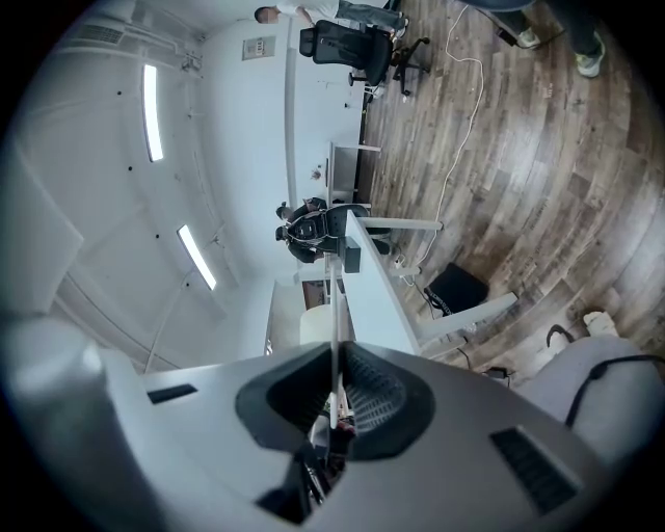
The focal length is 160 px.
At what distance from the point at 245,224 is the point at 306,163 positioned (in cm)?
180.5

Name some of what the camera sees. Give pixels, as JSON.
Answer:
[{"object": "plate", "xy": [335, 296]}]

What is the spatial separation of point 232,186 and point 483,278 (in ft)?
12.314

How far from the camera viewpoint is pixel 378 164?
198.0 centimetres

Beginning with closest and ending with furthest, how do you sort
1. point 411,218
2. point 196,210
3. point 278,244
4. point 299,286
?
point 411,218 → point 196,210 → point 278,244 → point 299,286

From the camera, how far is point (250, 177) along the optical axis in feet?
8.133

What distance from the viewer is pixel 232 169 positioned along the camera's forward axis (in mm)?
2305

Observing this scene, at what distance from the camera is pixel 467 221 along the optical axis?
2.641 feet

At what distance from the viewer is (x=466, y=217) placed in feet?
2.646

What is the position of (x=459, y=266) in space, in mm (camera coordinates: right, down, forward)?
(808, 2, 887)

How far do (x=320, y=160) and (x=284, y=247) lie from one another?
6.842 feet

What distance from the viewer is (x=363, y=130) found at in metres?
2.285

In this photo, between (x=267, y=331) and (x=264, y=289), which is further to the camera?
(x=264, y=289)

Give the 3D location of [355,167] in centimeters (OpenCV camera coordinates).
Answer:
(35.5, -192.3, 276.0)

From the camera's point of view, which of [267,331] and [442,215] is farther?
[267,331]

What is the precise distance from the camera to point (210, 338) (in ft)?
8.332

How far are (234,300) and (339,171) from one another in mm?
3683

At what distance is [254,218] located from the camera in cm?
302.4
